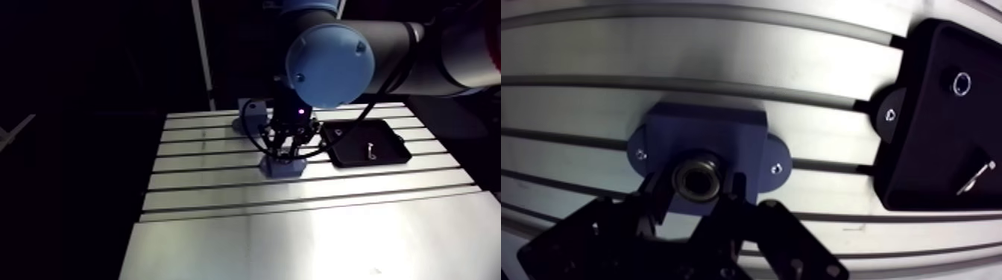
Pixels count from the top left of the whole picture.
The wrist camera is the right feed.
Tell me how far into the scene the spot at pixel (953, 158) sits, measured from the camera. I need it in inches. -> 7.9 in.
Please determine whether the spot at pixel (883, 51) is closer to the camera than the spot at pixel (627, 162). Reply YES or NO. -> YES
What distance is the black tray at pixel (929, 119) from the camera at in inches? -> 7.3 in or so.
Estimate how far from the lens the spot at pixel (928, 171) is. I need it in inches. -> About 8.1 in from the camera.
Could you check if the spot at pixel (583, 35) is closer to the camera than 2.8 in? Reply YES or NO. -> NO
